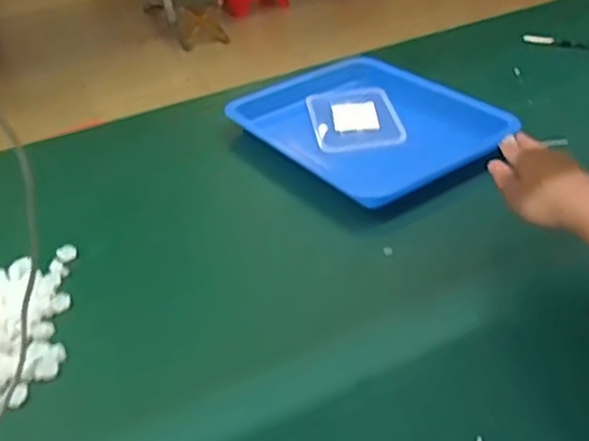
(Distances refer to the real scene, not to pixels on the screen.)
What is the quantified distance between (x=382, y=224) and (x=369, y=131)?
0.20 meters

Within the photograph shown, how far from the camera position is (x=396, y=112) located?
3.041 ft

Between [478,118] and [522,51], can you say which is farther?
[522,51]

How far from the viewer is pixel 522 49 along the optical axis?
3.454 feet

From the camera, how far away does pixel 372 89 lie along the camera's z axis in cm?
96.2

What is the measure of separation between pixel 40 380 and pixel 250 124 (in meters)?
0.44

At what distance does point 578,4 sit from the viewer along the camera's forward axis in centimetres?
110.2

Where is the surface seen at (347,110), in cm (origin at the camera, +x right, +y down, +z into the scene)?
(7.7, -15.9, 94.8)

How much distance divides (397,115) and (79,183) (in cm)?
43.6

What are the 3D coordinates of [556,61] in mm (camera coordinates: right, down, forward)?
(409, -247, 1020)

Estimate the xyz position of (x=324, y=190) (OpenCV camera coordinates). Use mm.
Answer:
(38, -36, 795)

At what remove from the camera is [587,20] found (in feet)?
3.60

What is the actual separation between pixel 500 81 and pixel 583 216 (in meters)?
0.61

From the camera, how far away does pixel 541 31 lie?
1.07m

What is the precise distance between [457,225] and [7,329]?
0.44m

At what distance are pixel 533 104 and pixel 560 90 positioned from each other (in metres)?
0.07

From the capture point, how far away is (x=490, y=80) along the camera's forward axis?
3.372ft

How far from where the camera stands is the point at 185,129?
3.097 feet

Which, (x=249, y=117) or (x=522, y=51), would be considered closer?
(x=249, y=117)

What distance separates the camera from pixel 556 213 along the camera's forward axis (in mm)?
482
